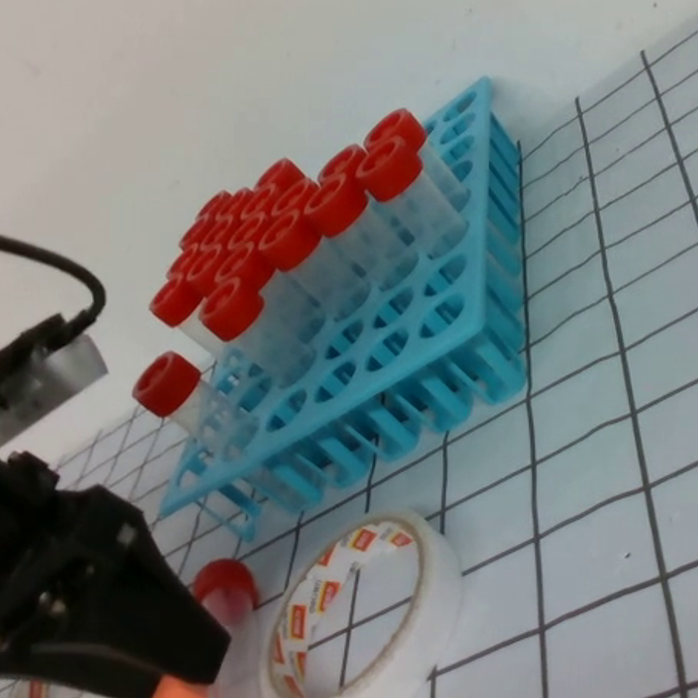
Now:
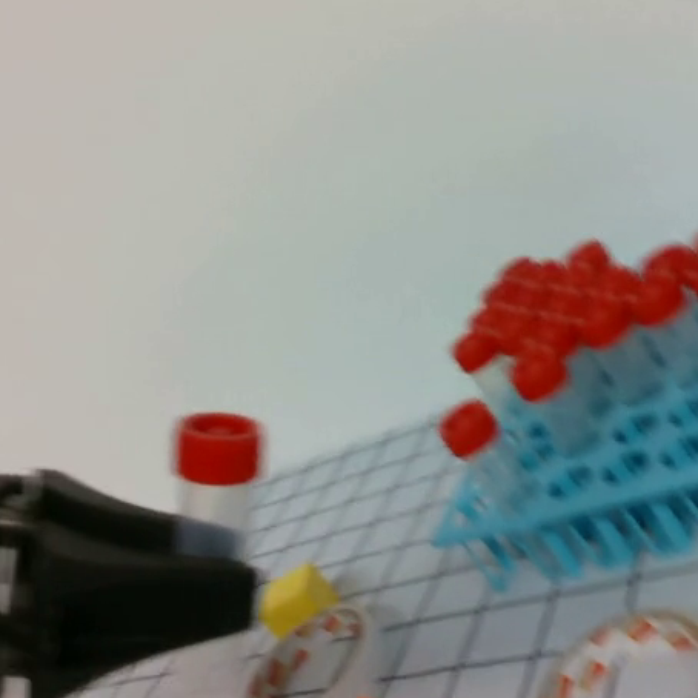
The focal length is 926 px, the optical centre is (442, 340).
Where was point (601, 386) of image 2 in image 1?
[312, 309]
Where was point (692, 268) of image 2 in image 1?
[361, 166]
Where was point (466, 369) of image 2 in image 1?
[171, 323]
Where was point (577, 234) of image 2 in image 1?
[272, 158]
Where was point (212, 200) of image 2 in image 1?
out of view
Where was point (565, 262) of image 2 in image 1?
[254, 188]
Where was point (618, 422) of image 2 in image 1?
[330, 339]
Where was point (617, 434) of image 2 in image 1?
[330, 351]
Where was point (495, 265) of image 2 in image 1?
[198, 207]
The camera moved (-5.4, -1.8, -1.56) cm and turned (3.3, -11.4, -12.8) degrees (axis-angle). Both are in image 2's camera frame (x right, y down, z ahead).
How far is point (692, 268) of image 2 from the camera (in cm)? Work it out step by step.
In image 1: (361, 166)
Lens distortion: small
Corrected for the turn = (361, 166) rotated by (-3.3, 11.4, 12.8) degrees = (579, 227)
Shift in x = 579 - 692 = -113 px
Pixels from centre = 579 - 442 = 137 px
Depth = (focal length * move right - pixels from centre * move ahead) / shift = (926 * (-5.4) - 137 * (-1.56)) / (-113) = (-5000.4 - (-213.72)) / (-113) = -4786.68 / (-113) = 42.4 cm
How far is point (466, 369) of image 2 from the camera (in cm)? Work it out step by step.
In image 1: (171, 323)
Lens distortion: small
Corrected for the turn = (171, 323) rotated by (-3.3, 11.4, 12.8) degrees = (365, 338)
Shift in x = 365 - 466 = -101 px
Pixels from centre = 365 - 442 = -77 px
Depth = (focal length * move right - pixels from centre * move ahead) / shift = (926 * (-5.4) - (-77) * (-1.56)) / (-101) = (-5000.4 - 120.12) / (-101) = -5120.52 / (-101) = 50.7 cm
